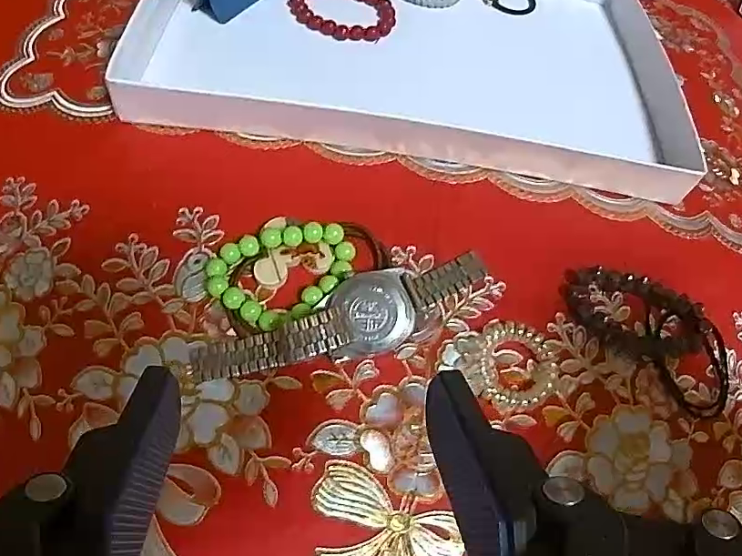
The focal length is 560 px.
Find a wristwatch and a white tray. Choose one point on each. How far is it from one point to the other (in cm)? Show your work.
Wristwatch: at (376, 309), depth ≈ 23.1 cm
White tray: at (563, 92), depth ≈ 32.3 cm
Offset in the image plane ≈ 18.6 cm
Depth offset = 32.3 − 23.1 = 9.2 cm
Total distance = √(offset in the image plane² + depth offset²) = √(18.6² + 9.2²) = 20.8 cm
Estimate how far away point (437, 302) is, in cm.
25.0
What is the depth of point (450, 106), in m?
0.309
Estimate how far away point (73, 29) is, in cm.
34.1
